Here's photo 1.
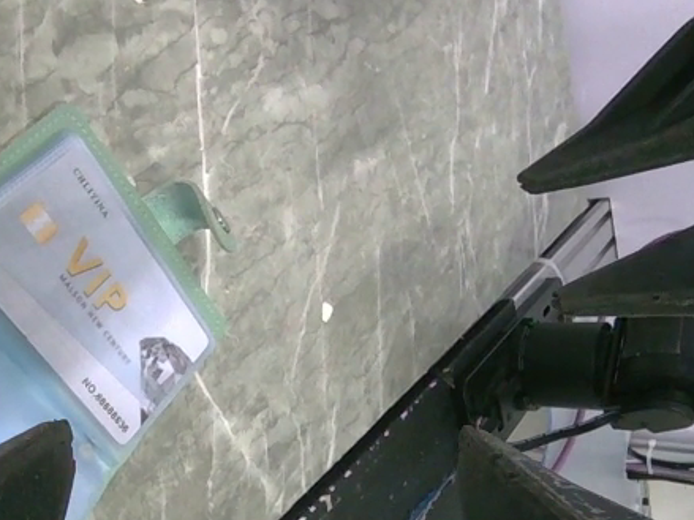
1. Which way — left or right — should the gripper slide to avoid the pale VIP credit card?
Right.
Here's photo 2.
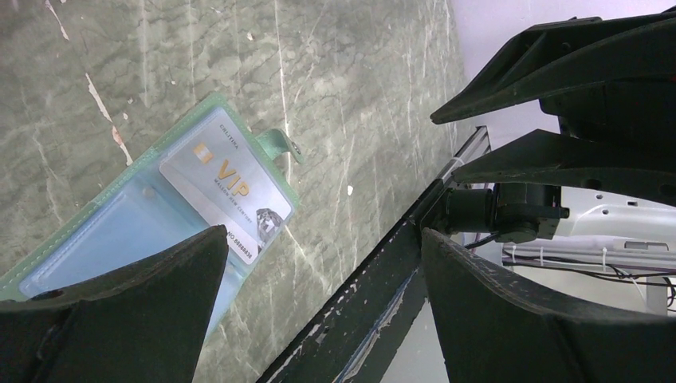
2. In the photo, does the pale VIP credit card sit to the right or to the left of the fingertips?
Left.
